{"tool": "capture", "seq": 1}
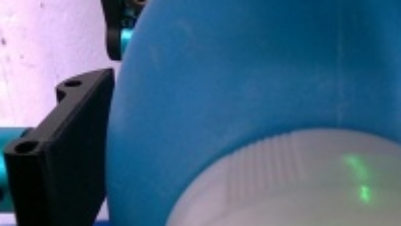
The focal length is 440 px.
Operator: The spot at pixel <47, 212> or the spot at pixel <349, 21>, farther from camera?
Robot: Between the spot at pixel <47, 212> and the spot at pixel <349, 21>, the greater distance from the camera belongs to the spot at pixel <47, 212>.
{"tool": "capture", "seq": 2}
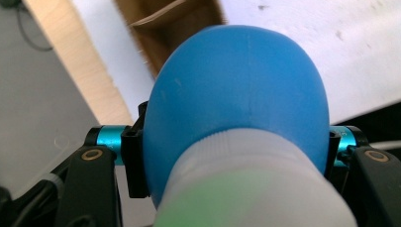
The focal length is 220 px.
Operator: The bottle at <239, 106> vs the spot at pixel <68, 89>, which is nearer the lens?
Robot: The nearer to the camera, of the bottle at <239, 106> and the spot at pixel <68, 89>, is the bottle at <239, 106>.
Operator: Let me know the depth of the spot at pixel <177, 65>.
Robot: The depth of the spot at pixel <177, 65> is 0.088 meters.
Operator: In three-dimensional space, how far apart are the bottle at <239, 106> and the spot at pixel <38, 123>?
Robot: Going straight from the bottle at <239, 106> to the spot at pixel <38, 123> covers 1.591 meters.
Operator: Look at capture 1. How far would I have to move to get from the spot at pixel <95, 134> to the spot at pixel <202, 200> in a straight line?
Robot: The distance from the spot at pixel <95, 134> to the spot at pixel <202, 200> is 0.051 meters.
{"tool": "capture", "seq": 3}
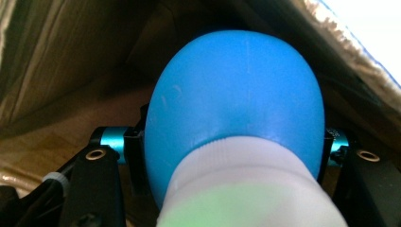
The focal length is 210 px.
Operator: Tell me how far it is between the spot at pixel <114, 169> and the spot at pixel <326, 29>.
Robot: The estimated distance from the spot at pixel <326, 29> to the spot at pixel <114, 169> is 0.072 meters.
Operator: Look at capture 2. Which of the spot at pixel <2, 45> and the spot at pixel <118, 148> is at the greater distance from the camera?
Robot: Of the spot at pixel <2, 45> and the spot at pixel <118, 148>, the one sitting further away is the spot at pixel <2, 45>.
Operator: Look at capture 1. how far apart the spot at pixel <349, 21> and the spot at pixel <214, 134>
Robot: The Euclidean distance from the spot at pixel <349, 21> to the spot at pixel <214, 134> measures 0.029 meters.
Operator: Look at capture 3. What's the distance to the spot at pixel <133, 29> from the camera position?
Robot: Relative to the camera, the spot at pixel <133, 29> sits at a depth of 0.157 meters.
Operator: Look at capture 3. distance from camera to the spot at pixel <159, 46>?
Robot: The distance from the camera to the spot at pixel <159, 46> comes out to 0.194 meters.
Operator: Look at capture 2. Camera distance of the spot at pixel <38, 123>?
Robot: The camera is separated from the spot at pixel <38, 123> by 1.311 meters.
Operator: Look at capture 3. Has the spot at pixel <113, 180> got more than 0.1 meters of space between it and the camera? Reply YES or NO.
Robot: NO
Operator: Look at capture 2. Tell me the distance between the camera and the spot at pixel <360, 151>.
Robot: The distance between the lens and the spot at pixel <360, 151> is 0.083 meters.
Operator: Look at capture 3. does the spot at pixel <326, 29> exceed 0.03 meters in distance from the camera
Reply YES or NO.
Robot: YES
